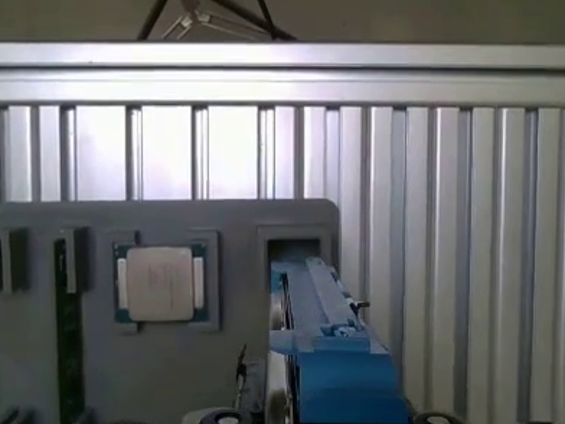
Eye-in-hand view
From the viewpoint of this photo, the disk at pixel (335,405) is 10.5cm away.
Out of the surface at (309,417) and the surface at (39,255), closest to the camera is the surface at (309,417).
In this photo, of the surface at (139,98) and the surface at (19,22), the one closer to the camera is the surface at (139,98).
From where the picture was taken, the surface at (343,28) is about 110.5cm away.
